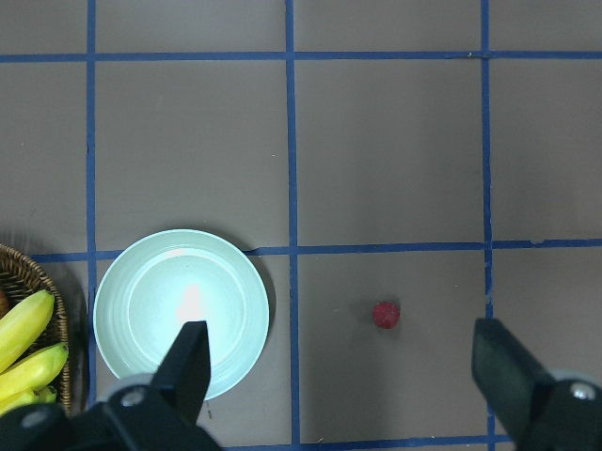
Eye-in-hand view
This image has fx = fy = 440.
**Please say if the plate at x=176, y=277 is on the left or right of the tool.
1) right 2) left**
2)

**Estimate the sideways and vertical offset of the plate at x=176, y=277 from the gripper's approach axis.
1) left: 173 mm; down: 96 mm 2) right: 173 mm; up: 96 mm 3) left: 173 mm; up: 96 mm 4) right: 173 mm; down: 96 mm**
1)

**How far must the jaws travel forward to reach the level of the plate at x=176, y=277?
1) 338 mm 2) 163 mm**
1)

